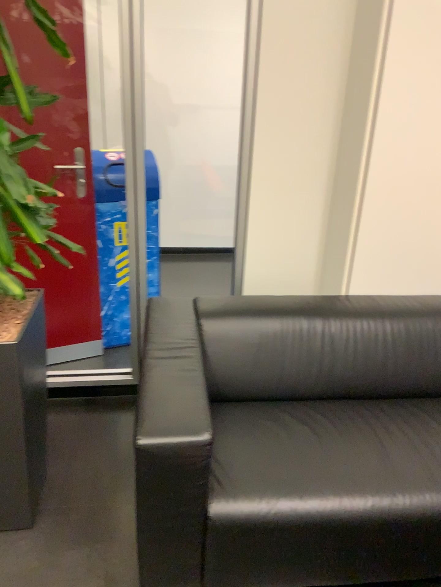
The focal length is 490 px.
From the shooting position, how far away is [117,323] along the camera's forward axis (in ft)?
8.82

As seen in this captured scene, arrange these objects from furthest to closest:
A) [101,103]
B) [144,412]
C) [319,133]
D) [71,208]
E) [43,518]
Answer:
[101,103] → [71,208] → [319,133] → [43,518] → [144,412]

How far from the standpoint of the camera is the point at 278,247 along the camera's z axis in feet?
7.09

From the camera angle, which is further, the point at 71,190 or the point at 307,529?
the point at 71,190

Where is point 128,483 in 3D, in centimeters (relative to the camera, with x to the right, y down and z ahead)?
(-34, 75, 186)

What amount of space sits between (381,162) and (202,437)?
4.02 feet

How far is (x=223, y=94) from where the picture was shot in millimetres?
3971

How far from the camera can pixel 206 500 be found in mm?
1265

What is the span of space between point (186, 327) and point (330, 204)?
2.77ft

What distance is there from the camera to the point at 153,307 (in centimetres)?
176

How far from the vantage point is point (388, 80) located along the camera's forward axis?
1705mm

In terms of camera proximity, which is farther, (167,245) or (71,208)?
(167,245)

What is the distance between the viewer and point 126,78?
6.17 ft

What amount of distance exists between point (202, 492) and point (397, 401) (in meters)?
0.87

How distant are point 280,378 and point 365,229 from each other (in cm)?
67

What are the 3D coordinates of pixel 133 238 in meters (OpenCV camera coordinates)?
(-0.37, -0.21, 2.09)

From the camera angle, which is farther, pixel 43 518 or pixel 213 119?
pixel 213 119

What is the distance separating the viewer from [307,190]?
2.10m

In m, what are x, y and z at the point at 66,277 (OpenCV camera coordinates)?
(-0.79, -0.05, 2.52)

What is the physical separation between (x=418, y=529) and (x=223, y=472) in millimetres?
558

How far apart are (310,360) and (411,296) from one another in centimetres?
55

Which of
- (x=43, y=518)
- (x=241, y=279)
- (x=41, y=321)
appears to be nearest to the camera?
(x=41, y=321)

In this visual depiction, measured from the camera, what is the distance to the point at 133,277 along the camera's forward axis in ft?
7.04
